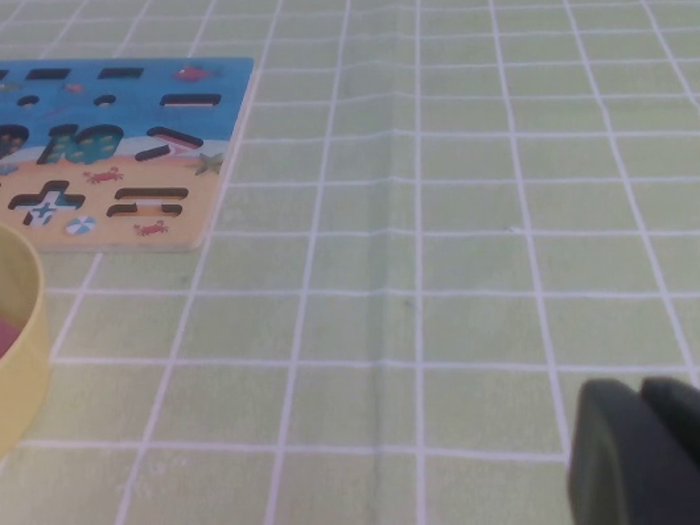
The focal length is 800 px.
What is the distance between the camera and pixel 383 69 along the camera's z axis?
1.599 ft

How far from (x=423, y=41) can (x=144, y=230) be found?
9.06 inches

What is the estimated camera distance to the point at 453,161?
40.5 cm

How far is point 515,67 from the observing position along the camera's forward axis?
1.557 ft

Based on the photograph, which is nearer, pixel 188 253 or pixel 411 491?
pixel 411 491

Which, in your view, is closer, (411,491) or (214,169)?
(411,491)

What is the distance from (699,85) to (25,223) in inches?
14.12

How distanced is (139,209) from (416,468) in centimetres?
20.3

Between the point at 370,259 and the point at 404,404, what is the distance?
8.5 cm

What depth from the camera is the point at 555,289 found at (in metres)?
0.33

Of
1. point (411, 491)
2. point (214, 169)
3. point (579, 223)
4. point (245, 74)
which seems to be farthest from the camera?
point (245, 74)

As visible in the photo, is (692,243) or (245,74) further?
(245,74)

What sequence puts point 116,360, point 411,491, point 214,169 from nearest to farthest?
point 411,491 → point 116,360 → point 214,169

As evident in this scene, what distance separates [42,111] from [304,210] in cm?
19.4

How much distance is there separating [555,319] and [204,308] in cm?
14.4

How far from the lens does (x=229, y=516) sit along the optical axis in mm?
257

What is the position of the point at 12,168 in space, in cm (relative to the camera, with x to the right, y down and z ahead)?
(-18.2, -5.1, 42.9)

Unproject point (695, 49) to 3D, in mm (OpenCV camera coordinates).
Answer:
(198, -122, 472)

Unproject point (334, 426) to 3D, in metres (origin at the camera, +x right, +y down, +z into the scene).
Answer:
(-0.005, 0.059, 0.282)

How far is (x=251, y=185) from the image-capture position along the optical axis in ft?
1.33

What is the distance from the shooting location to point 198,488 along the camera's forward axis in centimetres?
26.6

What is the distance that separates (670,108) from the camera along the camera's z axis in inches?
16.78

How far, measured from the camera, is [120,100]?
0.48 meters
